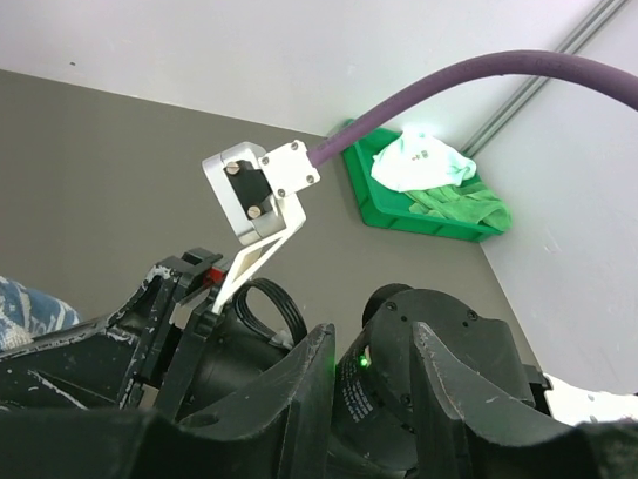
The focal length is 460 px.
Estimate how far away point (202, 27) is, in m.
0.70
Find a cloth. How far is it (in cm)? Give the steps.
Pixel: (415, 162)
Endpoints: (419, 133), (425, 188)
Size in pixels = √((425 - 419)² + (188 - 133)²) = 55 px
True size ≈ 12.7 cm
Depth = focal length × true size / size in pixels = 460 × 12.7 / 55 = 106.2 cm
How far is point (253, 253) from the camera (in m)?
0.20
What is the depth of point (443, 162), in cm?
109.7
